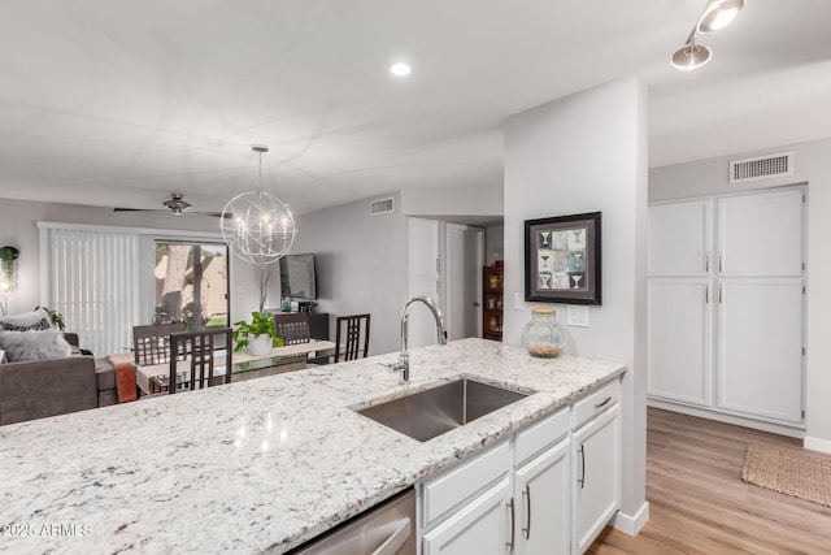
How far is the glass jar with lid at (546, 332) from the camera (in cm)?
226.8
